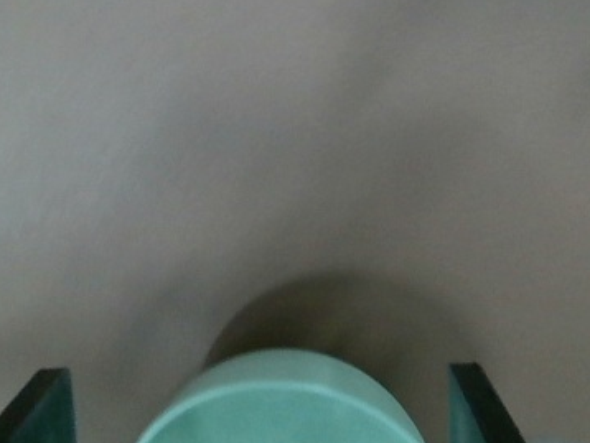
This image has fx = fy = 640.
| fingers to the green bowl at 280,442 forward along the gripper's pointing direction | 11.0 centimeters |
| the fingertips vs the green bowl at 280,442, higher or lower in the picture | higher |
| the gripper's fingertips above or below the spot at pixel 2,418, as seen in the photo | above |
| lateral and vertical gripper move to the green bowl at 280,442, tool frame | 0.1 centimeters right / 8.8 centimeters down |
